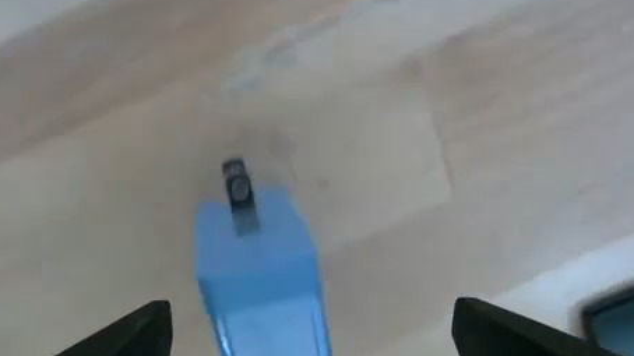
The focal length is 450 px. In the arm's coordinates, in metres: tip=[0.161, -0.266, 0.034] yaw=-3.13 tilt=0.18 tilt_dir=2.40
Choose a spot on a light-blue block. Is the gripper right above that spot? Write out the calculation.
Light-blue block: pixel (266, 330)
Going straight down, the gripper lands at: (308, 307)
Offset right in the image ≈ -0.011 m
Offset up in the image ≈ -0.006 m
Image right, in the arm's axes = (cos(yaw), sin(yaw)) = (cos(-3.13), sin(-3.13)) = (-1.000, -0.012)
Image up, in the arm's axes = (-sin(yaw), cos(yaw)) = (0.012, -1.000)
Move = offset right · image right + offset up · image up = -0.011 · (-1.000, -0.012) + (-0.006) · (0.012, -1.000) = (0.011, 0.006) m
New position = tip + move = (0.161, -0.266) + (0.011, 0.006) = (0.172, -0.260) m
Length of the move = √(0.011² + 0.006²) = 0.013 m
Lined up (within 0.02 m)? 0.013 < 0.02, so yes
